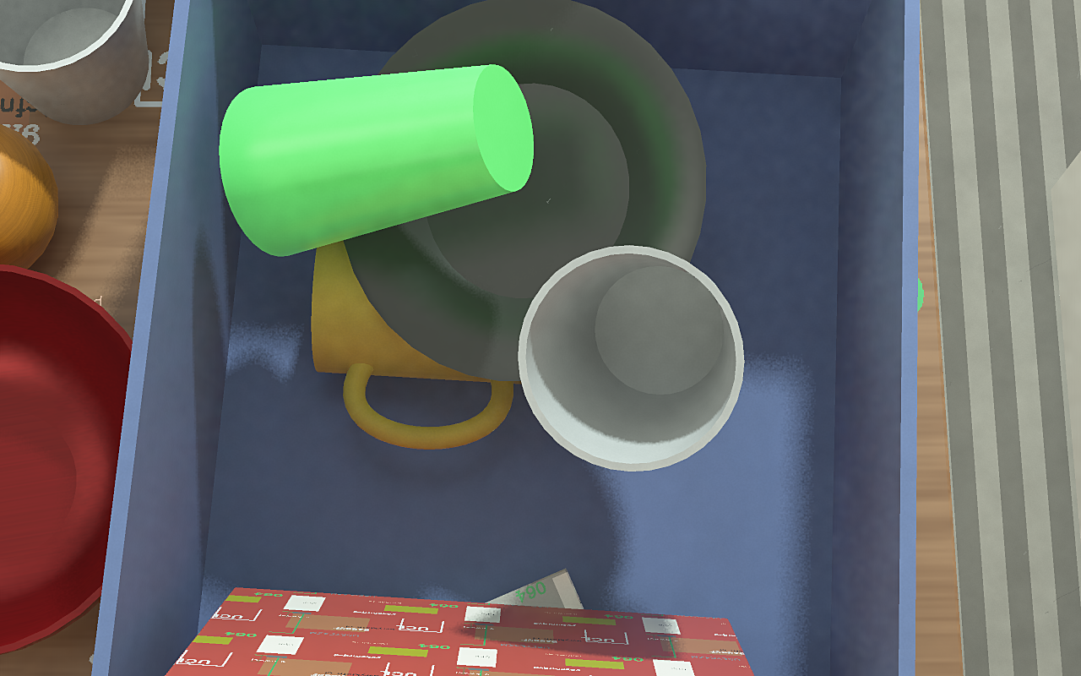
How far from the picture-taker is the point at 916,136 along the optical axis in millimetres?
743

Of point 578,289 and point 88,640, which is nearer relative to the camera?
point 578,289

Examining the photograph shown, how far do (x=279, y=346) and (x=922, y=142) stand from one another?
329 mm

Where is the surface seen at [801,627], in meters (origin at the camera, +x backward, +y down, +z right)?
(-0.857, 0.132, 0.119)

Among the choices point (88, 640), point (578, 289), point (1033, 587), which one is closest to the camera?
point (578, 289)

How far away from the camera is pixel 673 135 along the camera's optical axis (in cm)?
78.4

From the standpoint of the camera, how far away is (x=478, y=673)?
70.3cm

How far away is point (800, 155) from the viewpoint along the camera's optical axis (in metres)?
0.92

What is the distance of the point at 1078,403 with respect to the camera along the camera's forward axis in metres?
1.70

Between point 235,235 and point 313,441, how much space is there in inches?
4.14

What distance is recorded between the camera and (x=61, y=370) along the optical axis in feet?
2.88

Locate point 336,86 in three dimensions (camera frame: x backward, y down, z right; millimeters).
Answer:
(-764, -102, -83)

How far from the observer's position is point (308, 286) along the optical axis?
0.90 metres

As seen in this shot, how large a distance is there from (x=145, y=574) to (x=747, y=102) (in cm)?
38.1

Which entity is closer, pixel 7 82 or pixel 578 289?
pixel 578 289

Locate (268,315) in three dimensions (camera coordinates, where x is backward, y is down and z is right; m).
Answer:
(-0.896, -0.011, -0.130)

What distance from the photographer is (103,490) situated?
0.87m

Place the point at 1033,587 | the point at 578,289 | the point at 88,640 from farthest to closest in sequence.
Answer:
the point at 1033,587 → the point at 88,640 → the point at 578,289

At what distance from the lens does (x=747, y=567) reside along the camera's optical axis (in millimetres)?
864

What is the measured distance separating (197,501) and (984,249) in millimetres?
1102

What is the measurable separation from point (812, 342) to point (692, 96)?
13.7 centimetres

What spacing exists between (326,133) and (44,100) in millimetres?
198
